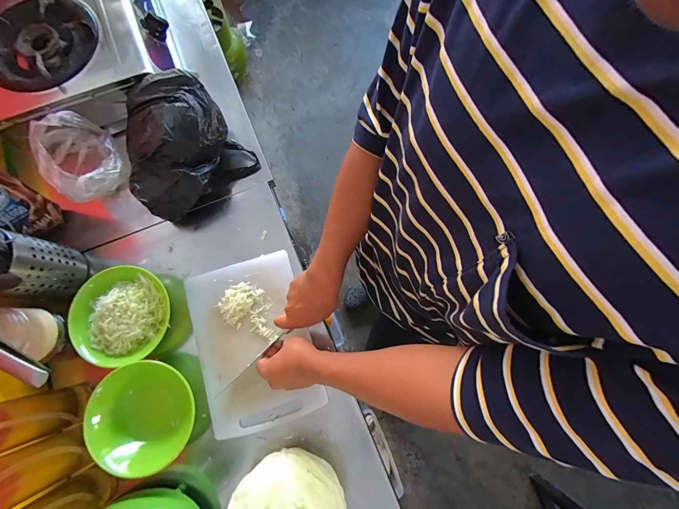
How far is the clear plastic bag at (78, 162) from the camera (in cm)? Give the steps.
Endpoints: (59, 111), (95, 200)
True span ≈ 18.3 cm
Span in the image = sqrt((95 - 59)^2 + (200 - 111)^2) = 96 px
Focal length ≈ 300 px
Depth = focal length * true span / span in the image = 300 * 18.3 / 96 = 57.2 cm
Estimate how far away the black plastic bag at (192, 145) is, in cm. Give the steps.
Endpoints: (131, 88), (215, 199)
True span ≈ 27.4 cm
Span in the image = sqrt((215 - 131)^2 + (199 - 88)^2) = 139 px
Depth = focal length * true span / span in the image = 300 * 27.4 / 139 = 59.1 cm
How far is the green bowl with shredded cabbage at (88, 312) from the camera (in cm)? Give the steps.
Endpoints: (67, 318), (169, 318)
True span ≈ 18.4 cm
Span in the image = 169 - 67 = 102 px
Depth = focal length * true span / span in the image = 300 * 18.4 / 102 = 54.1 cm
